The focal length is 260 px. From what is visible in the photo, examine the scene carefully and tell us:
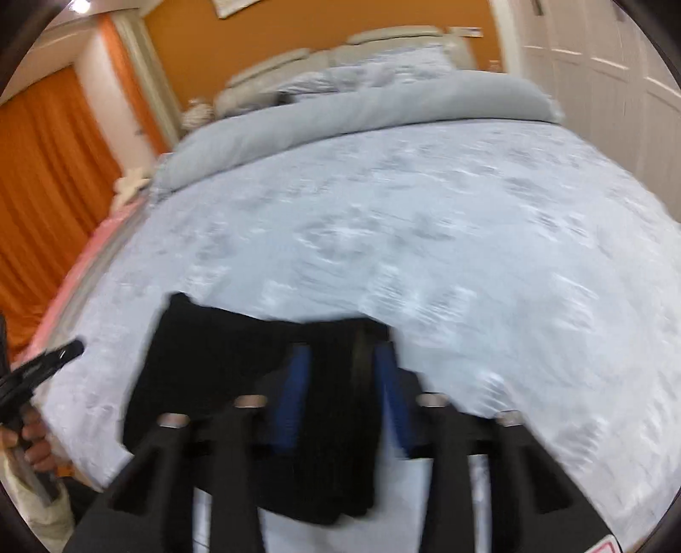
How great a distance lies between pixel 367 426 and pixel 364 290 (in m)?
0.168

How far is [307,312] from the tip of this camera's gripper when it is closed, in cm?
19.0

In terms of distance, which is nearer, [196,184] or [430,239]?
[430,239]

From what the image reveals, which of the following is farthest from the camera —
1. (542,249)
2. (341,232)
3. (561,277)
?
(341,232)

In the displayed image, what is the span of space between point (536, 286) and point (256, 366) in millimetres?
312

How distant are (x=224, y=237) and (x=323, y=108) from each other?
23.94 inches

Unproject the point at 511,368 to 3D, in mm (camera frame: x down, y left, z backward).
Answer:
(75, -156, -199)

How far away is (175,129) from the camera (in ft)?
5.311

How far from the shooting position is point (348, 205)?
45.6 cm

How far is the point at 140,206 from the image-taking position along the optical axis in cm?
154.2

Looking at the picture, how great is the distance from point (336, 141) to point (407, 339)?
0.727 meters

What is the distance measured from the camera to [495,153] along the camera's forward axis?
0.471 m

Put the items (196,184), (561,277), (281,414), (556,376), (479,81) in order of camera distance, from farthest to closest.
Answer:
(196,184) > (479,81) > (561,277) > (556,376) > (281,414)

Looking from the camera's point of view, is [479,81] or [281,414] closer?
[281,414]

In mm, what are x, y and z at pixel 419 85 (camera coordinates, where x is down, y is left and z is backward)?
(-670, -258, -667)

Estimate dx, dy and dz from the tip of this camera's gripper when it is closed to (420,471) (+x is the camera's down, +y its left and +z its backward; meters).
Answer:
(0.112, -0.062, -0.038)

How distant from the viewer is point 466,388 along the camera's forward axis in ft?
0.666

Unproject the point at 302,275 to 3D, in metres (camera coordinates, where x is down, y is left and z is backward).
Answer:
(-0.015, 0.054, -0.361)

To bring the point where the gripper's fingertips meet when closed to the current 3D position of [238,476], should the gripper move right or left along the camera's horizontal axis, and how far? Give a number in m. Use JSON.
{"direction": "left", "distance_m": 0.025}

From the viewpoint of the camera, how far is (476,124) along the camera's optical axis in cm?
62.5

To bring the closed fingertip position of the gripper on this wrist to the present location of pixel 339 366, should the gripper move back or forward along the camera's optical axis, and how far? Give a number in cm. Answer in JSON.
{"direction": "forward", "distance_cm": 8.0}

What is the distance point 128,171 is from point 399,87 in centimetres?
241.1

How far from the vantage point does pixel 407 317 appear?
0.891 feet

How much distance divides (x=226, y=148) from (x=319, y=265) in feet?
2.895

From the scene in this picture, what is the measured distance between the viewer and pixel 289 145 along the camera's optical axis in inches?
33.53

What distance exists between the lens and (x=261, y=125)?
2.833ft

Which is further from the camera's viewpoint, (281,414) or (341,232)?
(341,232)
